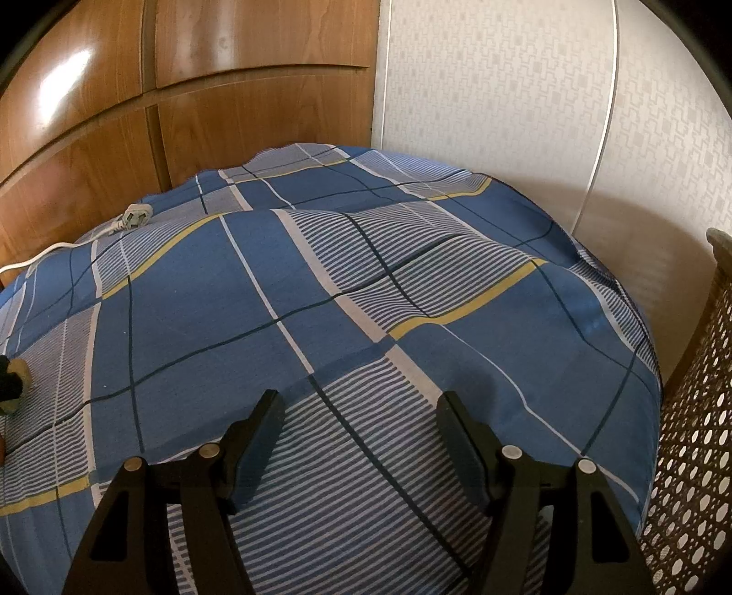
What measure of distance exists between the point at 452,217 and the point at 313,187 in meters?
0.156

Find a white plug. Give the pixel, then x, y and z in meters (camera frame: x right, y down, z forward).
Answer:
(135,215), at (-0.247, -0.114, 0.220)

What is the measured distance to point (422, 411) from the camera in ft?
0.380

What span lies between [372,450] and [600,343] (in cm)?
17.2

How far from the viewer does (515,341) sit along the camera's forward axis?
14.4 centimetres

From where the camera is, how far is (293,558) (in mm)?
71

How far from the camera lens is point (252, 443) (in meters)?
0.078

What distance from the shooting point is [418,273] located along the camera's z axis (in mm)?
175

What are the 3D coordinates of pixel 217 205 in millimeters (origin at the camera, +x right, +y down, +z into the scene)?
(-157, -125, 262)

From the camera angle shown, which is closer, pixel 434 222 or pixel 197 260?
pixel 197 260

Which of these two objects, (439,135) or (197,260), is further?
(439,135)

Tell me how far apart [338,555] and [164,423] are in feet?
0.318

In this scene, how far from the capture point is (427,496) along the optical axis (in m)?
0.089

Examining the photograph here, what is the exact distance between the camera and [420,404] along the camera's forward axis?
4.65 inches

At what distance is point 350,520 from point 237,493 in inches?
1.77

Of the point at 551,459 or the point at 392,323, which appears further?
the point at 392,323

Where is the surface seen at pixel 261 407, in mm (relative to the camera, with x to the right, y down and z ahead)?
(-36, 32, 95)

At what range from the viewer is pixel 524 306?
0.526ft
